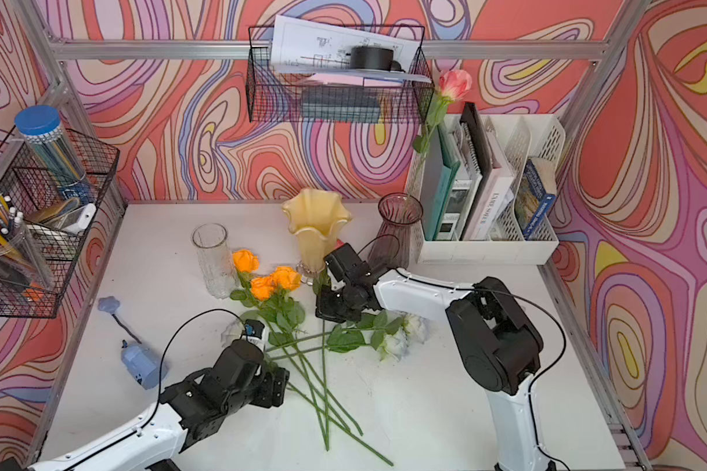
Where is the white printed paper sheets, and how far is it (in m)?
(296, 44), 0.869 m
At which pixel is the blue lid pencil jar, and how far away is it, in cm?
(44, 126), 70.3 cm
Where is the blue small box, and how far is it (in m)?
(533, 203), 1.030 m
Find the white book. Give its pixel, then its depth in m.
(498, 186), 0.916 m
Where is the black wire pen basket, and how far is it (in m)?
(15, 246), 0.631 m
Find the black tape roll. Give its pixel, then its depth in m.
(378, 58), 0.837 m
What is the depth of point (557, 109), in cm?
104.5
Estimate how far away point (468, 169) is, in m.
0.94
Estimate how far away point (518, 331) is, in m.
0.57
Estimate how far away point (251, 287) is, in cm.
100.2
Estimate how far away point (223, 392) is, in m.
0.63
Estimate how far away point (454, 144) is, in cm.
99.8
